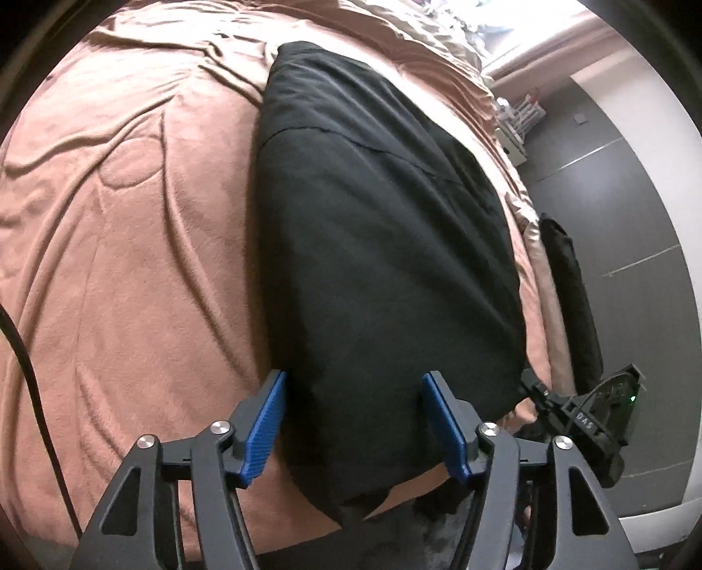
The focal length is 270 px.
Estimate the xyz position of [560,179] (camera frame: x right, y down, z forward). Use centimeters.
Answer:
(122.6, -73.2, 111.5)

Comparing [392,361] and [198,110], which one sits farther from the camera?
[198,110]

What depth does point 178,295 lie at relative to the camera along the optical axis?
128 mm

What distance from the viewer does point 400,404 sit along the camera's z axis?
119mm

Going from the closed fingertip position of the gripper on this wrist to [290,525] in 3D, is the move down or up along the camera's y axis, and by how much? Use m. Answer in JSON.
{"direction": "down", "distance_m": 0.099}

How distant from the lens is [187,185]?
14.5 centimetres

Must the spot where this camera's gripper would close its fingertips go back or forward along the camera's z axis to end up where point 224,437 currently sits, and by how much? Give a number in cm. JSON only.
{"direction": "back", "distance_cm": 6.0}

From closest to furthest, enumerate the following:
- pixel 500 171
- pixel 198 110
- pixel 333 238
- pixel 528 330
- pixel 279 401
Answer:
1. pixel 279 401
2. pixel 333 238
3. pixel 198 110
4. pixel 528 330
5. pixel 500 171

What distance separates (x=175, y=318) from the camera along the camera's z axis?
0.406ft

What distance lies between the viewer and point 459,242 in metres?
0.167

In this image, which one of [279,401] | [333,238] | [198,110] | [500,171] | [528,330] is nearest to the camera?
[279,401]

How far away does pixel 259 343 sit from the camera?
0.482ft

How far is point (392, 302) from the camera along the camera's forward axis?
0.430 feet

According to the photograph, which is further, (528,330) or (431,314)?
(528,330)

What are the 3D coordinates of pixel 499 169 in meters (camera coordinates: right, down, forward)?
(0.380, -0.346, 0.561)

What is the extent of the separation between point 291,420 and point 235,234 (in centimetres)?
11.6

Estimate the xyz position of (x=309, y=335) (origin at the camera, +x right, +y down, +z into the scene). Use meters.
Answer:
(-0.018, 0.013, 0.112)

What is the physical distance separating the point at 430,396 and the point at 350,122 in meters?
0.184

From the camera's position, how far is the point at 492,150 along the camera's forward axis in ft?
1.876

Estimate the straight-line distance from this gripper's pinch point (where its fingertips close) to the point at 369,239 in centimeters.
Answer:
6.8

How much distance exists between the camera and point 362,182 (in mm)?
144

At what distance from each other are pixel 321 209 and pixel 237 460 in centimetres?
11.5

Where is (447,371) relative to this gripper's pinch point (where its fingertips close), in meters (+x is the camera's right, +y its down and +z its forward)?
(0.051, 0.002, 0.005)

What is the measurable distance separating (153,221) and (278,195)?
83mm

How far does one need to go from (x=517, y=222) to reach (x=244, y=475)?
0.605m

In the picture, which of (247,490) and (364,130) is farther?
(364,130)

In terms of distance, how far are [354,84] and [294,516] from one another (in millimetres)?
355
